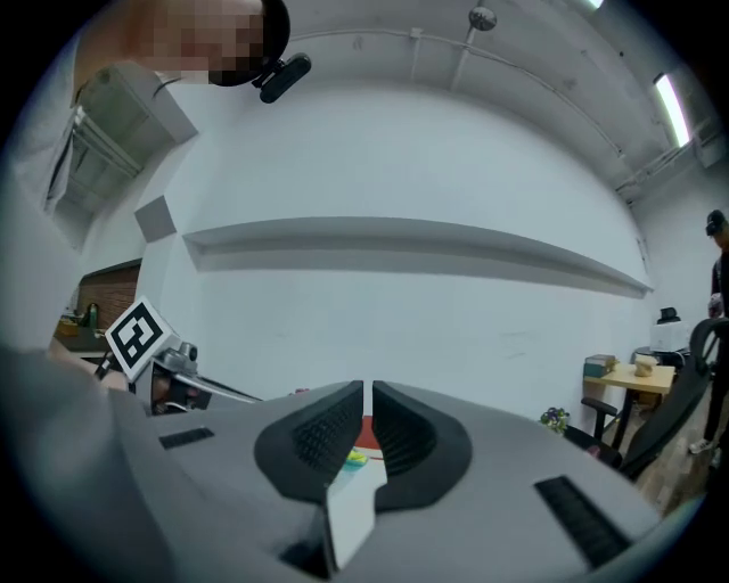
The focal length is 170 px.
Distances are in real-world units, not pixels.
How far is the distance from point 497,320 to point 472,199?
0.55 metres

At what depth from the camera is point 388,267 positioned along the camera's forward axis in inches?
28.30

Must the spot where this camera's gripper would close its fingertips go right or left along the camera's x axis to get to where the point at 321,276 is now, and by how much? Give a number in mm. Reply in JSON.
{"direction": "left", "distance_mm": 191}

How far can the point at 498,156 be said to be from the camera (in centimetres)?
68.5

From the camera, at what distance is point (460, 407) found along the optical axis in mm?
68

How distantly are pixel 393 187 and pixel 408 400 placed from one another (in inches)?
28.48

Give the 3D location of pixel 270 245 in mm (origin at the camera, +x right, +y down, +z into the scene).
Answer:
(-465, -234, 735)

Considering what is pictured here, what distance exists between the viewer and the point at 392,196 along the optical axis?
60.5 cm

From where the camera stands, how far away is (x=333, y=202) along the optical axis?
59.9 centimetres

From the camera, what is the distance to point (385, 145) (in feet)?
2.19

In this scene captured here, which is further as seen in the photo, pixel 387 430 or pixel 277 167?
pixel 277 167

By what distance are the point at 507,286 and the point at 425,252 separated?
1.487 feet

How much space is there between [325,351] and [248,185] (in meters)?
0.83

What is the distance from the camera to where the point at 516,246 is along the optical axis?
67.5 centimetres

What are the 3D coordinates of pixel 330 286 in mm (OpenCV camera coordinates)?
(-156, -34, 703)

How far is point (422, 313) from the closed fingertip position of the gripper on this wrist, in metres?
0.62

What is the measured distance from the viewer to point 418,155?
65.6cm

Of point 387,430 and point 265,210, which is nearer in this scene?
point 387,430

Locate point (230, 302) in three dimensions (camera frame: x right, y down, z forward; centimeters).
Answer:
(-65.6, 3.7, 69.0)

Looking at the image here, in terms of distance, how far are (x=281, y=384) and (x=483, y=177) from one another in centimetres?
131.8

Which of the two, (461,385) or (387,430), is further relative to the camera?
(461,385)

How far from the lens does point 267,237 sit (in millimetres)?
723

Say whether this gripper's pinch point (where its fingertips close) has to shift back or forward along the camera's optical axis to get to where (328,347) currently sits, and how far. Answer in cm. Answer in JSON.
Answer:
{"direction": "forward", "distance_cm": 55.2}

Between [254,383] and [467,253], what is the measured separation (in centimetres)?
113.8

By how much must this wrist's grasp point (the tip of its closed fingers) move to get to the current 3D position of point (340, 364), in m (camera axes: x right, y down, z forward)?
(-0.106, 0.226, 0.540)
